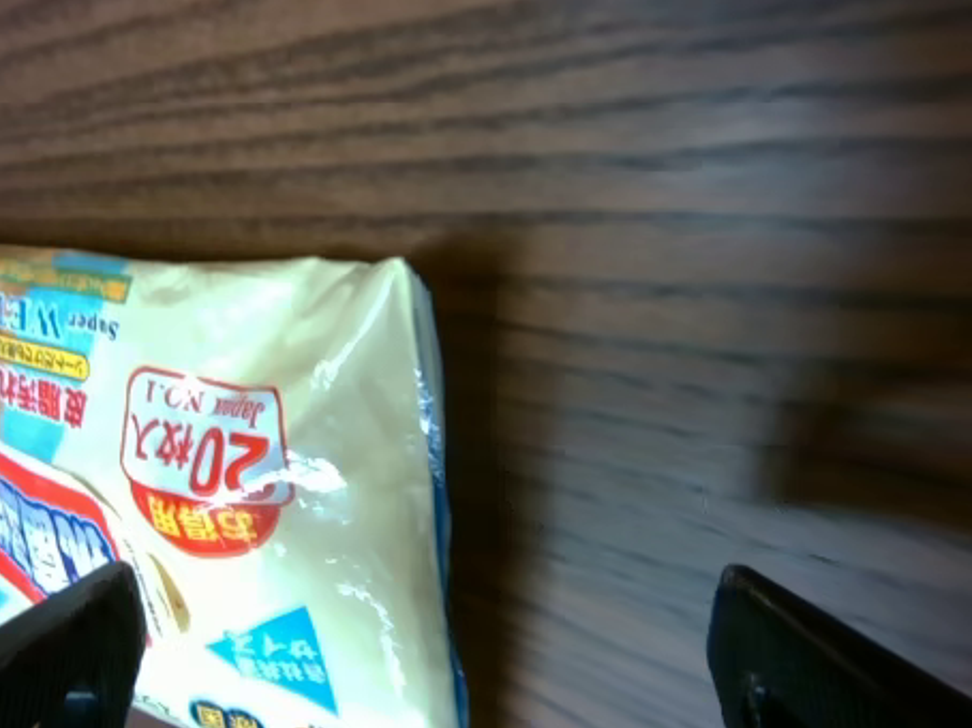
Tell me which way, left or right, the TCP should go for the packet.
I'd say left.
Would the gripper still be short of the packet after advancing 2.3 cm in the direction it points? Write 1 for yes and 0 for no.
1
